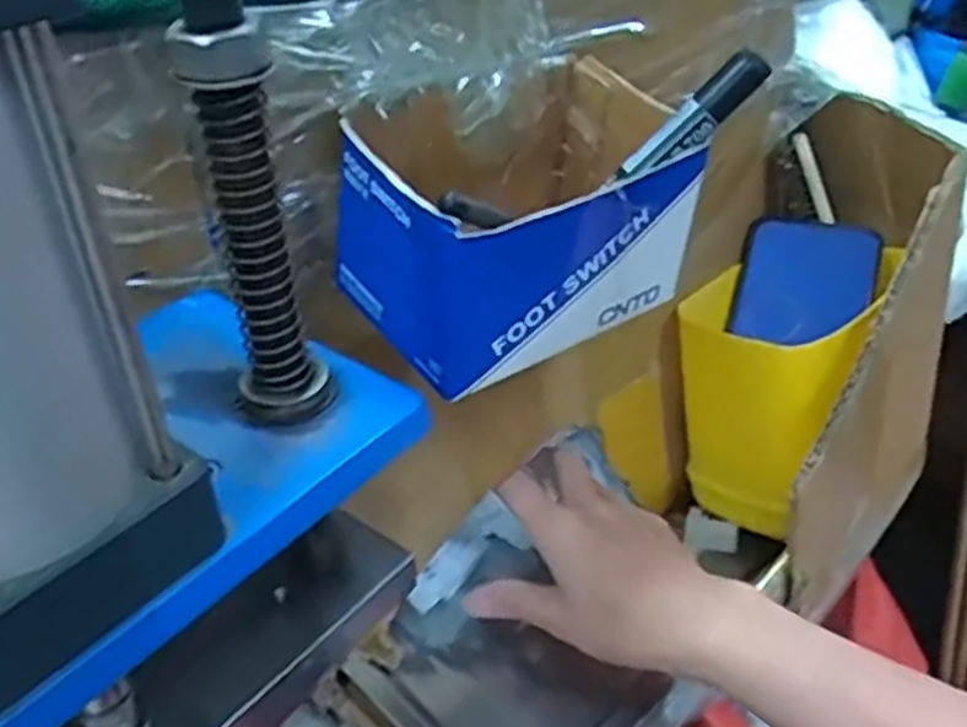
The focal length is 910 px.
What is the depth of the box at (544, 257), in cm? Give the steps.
Opposite edges: (336, 259), (682, 259)
Physical span ≈ 13.4 cm
Span in pixels = 682 - 336 = 346 px
Depth = focal length * physical span / span in pixels = 910 * 13.4 / 346 = 35.2 cm
